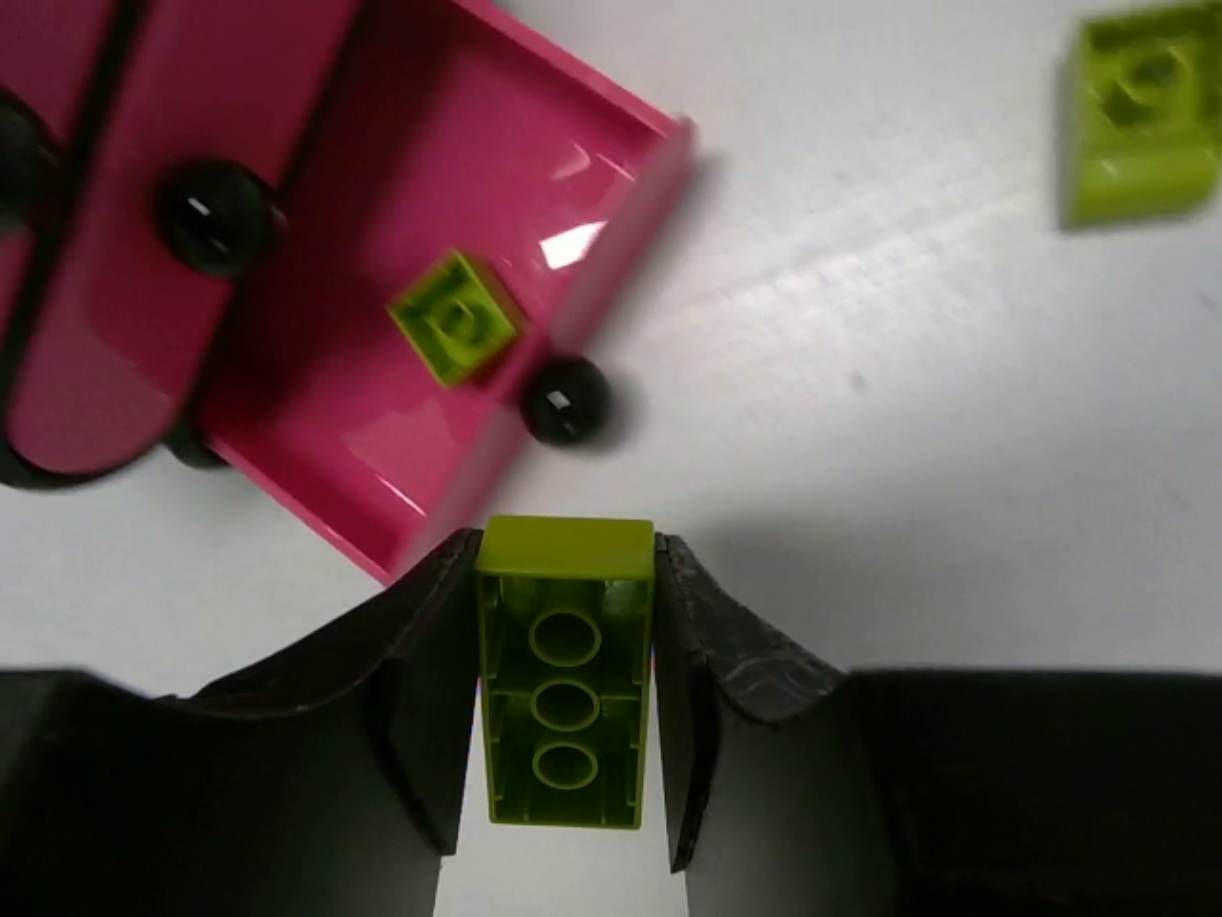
Between the glossy black knob seen at (566,400) and the lime two-by-three brick seen at (566,583), the nearer to the camera turns out to be the lime two-by-three brick.
Of the small black knob seen at (27,157) and the small lime brick seen at (461,316), the camera is closer to the small black knob.
To grasp the small lime brick seen at (461,316), the gripper must open about 0.035m.
A grasp on the glossy black knob seen at (566,400) requires a jaw opening of about 0.027m.
